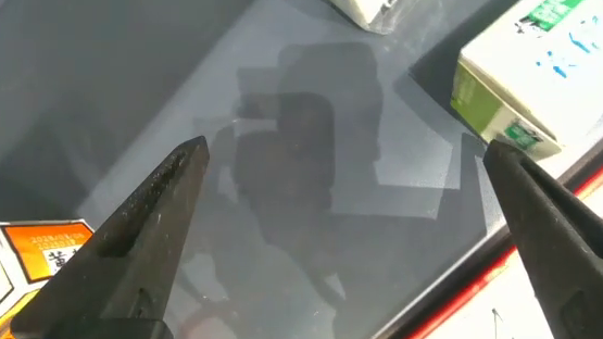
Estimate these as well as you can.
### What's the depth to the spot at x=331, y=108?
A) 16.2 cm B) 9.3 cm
A) 16.2 cm

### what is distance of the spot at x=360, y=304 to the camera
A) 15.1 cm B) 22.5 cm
A) 15.1 cm

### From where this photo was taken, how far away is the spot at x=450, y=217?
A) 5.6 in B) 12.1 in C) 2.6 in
A) 5.6 in

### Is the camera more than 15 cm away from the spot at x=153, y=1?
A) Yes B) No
A) Yes

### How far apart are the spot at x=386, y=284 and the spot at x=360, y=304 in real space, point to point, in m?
0.015 m

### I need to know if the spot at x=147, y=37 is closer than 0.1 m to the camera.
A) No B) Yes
A) No

